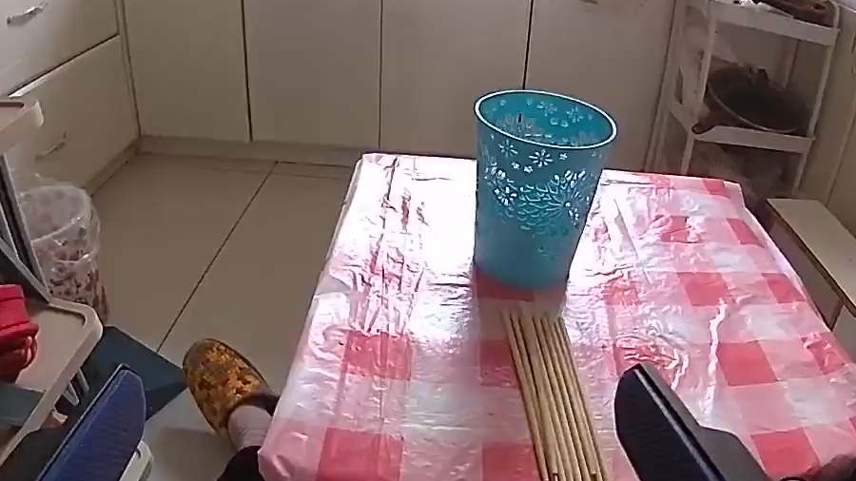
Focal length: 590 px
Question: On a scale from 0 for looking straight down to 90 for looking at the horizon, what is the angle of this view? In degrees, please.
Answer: 56°

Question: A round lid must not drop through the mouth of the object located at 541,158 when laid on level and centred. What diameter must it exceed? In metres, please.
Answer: 0.125 meters

